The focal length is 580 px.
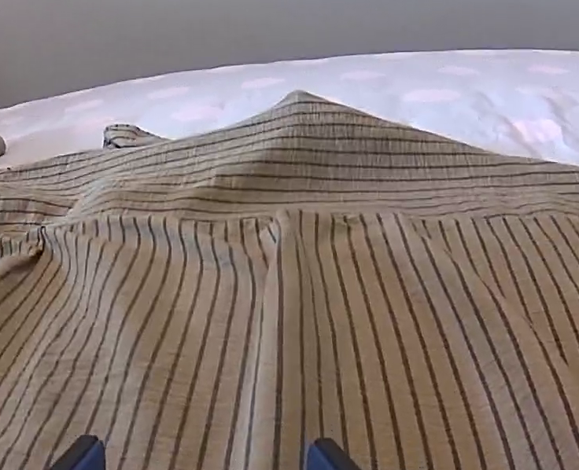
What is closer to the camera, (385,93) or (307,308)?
(307,308)

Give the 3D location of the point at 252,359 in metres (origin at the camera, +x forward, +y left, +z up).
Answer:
(0.306, 0.019, -0.066)

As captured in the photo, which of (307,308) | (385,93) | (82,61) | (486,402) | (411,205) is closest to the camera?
(486,402)

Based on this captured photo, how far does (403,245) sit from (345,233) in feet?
0.137

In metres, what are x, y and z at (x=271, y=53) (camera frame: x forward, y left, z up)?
(1.761, 0.046, 0.561)

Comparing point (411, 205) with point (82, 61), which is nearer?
point (411, 205)

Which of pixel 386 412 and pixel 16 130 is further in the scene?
pixel 16 130

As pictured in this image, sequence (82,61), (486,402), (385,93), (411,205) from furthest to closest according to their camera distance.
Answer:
(82,61) → (385,93) → (411,205) → (486,402)

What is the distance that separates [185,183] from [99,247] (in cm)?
9.2

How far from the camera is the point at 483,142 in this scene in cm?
61.3

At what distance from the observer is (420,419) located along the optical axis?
0.257 metres

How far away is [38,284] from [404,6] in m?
1.534

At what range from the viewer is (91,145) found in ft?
2.481

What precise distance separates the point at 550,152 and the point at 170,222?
1.314 ft

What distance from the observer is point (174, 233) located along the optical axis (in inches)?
17.28

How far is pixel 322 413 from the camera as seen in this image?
26.8cm

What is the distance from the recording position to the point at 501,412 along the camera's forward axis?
25.0cm

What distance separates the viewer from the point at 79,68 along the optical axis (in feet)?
6.078

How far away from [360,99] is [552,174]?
0.399m

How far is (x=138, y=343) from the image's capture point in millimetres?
339

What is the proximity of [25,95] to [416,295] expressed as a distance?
1.947m

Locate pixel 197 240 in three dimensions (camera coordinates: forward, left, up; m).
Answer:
(0.430, 0.067, -0.003)

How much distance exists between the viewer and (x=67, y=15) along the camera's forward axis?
1.773m
